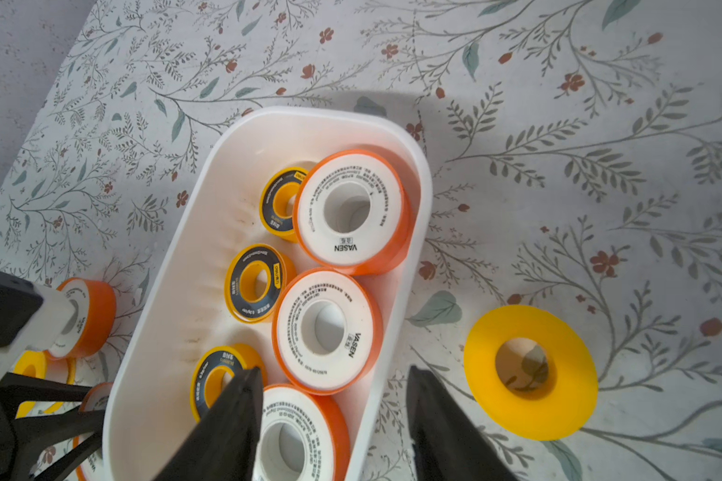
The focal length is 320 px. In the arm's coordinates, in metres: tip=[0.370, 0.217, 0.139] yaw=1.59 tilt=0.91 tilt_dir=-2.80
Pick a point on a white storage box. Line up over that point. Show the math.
White storage box: at (178, 286)
Spot straight below the gripper: (390, 373)
Gap right in the image: about -0.156 m
Gap up in the image: about 0.049 m
Image right, in the arm's axes = (cos(yaw), sin(yaw)) = (cos(1.59), sin(1.59)) = (-0.019, 1.000)
Image up, in the arm's axes = (-sin(yaw), cos(yaw)) = (-1.000, -0.019)
Move = gap right * image right + gap up * image up = -0.156 * (-0.019, 1.000) + 0.049 * (-1.000, -0.019) = (-0.046, -0.157) m
Goal = tip + move = (0.370, 0.217) + (-0.046, -0.157) = (0.324, 0.060) m
Length of the move = sqrt((-0.046)^2 + (-0.157)^2) = 0.164 m
Lined up before the move (within 0.02 m)? 0.164 >= 0.02, so no
